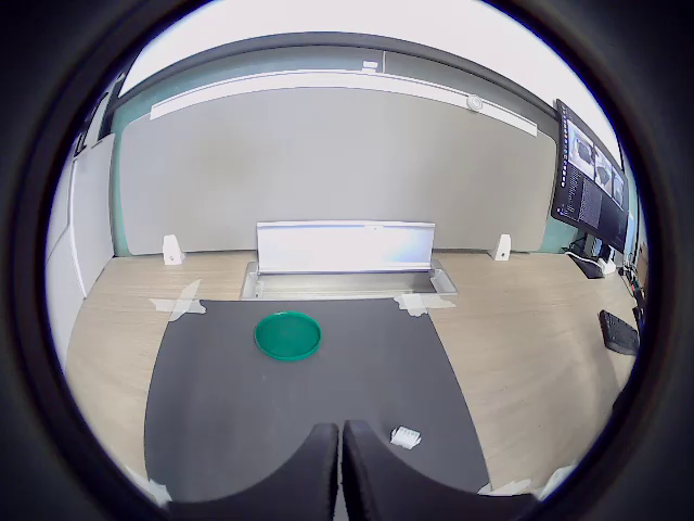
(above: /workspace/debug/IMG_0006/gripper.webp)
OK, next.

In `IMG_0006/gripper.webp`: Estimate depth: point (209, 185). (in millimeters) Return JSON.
{"estimate_mm": 458}
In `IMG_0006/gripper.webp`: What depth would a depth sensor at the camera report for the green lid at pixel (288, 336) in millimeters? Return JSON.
{"estimate_mm": 386}
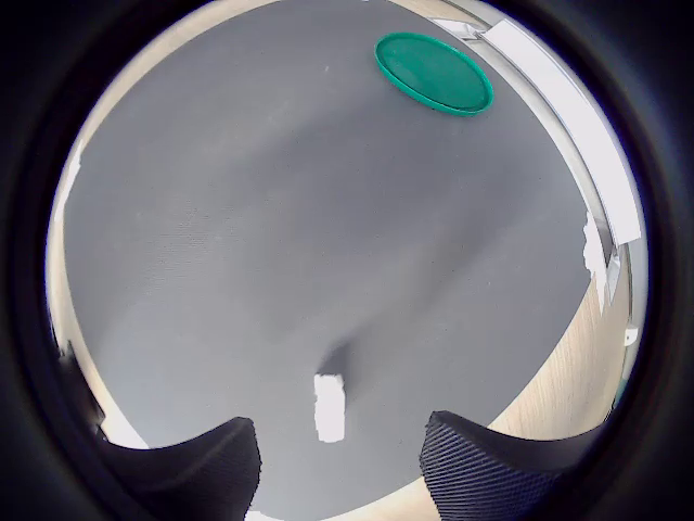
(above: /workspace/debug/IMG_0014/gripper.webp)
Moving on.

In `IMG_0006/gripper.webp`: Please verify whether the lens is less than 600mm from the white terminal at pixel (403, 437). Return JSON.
{"estimate": true}
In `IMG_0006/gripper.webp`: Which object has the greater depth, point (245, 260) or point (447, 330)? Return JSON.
{"estimate": "point (245, 260)"}
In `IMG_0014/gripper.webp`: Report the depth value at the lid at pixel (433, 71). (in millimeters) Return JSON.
{"estimate_mm": 146}
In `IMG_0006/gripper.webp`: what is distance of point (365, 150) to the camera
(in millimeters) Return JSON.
{"estimate_mm": 465}
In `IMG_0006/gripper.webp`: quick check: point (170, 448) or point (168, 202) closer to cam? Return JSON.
{"estimate": "point (170, 448)"}
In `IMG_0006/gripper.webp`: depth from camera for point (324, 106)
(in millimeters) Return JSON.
{"estimate_mm": 414}
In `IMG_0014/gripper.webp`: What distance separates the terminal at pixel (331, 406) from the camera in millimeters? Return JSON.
{"estimate_mm": 130}
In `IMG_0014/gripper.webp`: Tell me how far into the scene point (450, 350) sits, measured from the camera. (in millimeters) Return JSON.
{"estimate_mm": 139}
